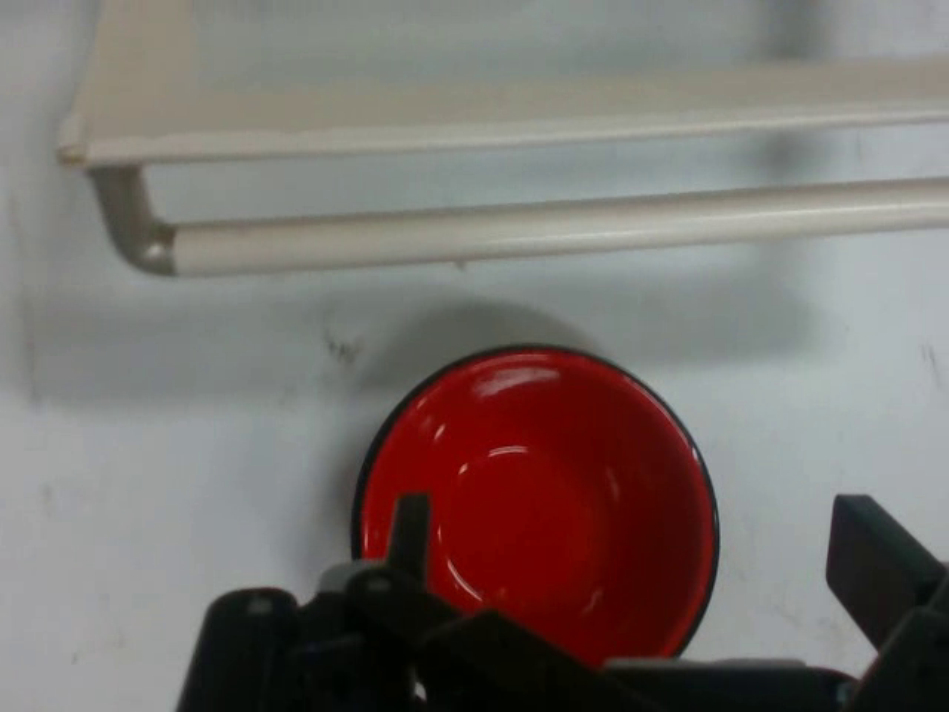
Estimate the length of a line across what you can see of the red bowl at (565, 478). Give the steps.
Real size ≈ 16.0 cm
Opposite edges: (387, 423), (716, 563)
Size in pixels = √((716 − 387)² + (563 − 423)²) = 358 px
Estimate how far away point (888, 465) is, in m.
0.464
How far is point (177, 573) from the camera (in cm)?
42.9
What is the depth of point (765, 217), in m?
0.377
